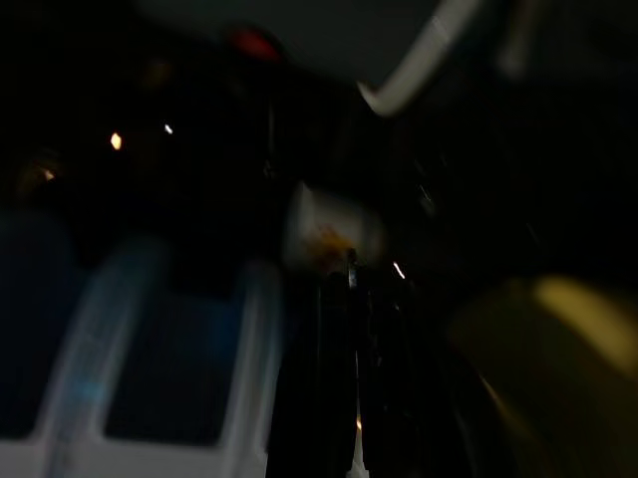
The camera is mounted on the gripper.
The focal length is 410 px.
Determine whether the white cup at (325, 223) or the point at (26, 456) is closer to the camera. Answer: The point at (26, 456).
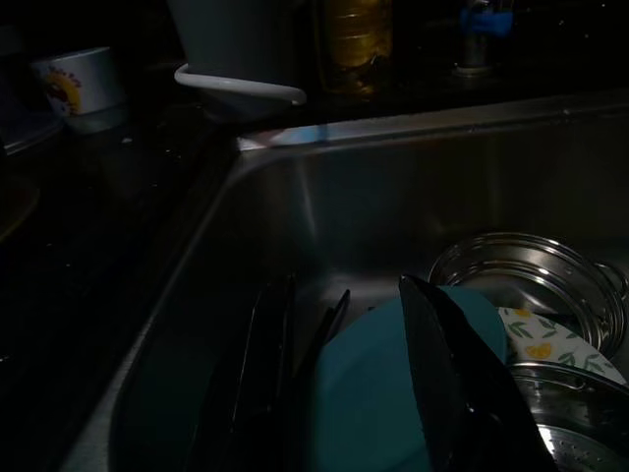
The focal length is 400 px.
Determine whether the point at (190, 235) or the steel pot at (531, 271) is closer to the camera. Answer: The point at (190, 235).
